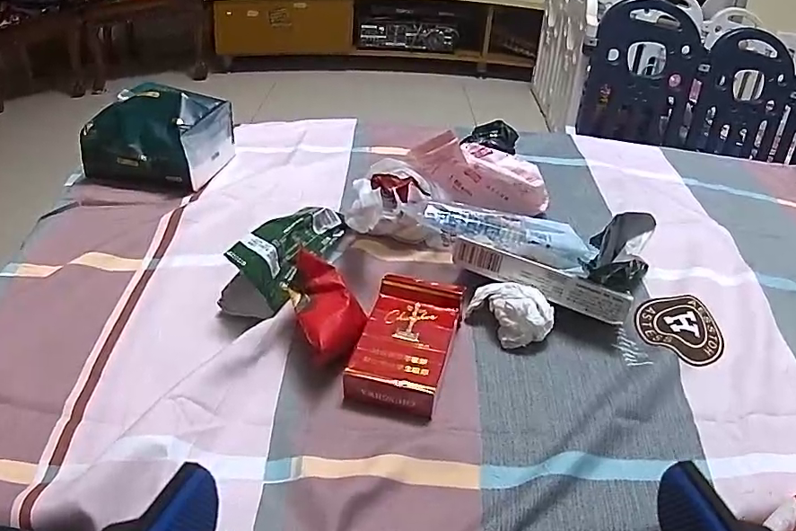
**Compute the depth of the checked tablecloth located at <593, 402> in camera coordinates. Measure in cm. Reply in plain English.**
The camera is separated from the checked tablecloth located at <593, 402> by 34.4 cm.

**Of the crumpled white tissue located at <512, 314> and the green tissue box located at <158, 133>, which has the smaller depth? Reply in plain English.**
Checking the crumpled white tissue located at <512, 314> against the green tissue box located at <158, 133>, the one with less depth is the crumpled white tissue.

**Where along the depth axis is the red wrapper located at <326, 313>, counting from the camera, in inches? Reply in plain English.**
In this image, the depth of the red wrapper located at <326, 313> is roughly 13.1 in.

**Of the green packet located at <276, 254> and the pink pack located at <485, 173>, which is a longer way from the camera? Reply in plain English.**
Of the green packet located at <276, 254> and the pink pack located at <485, 173>, the one sitting further away is the pink pack.

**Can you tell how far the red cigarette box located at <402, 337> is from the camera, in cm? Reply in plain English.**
In this image, the depth of the red cigarette box located at <402, 337> is roughly 34.8 cm.

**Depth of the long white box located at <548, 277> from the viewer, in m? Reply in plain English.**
The camera sees the long white box located at <548, 277> at a depth of 0.384 m.

